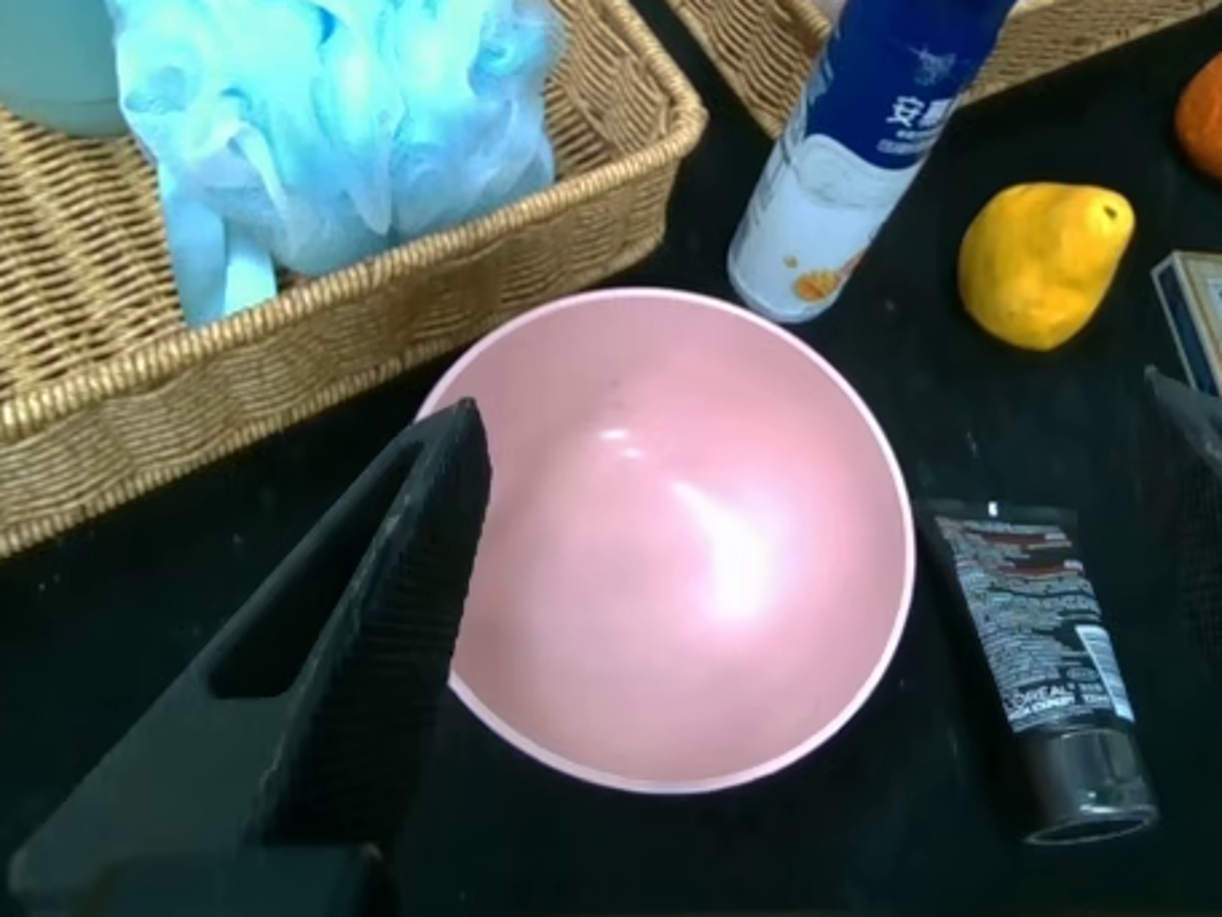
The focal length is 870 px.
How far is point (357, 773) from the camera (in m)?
0.079
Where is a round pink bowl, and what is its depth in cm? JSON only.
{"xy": [690, 593], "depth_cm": 29.8}
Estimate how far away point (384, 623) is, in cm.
8.6
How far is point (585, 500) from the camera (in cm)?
29.9
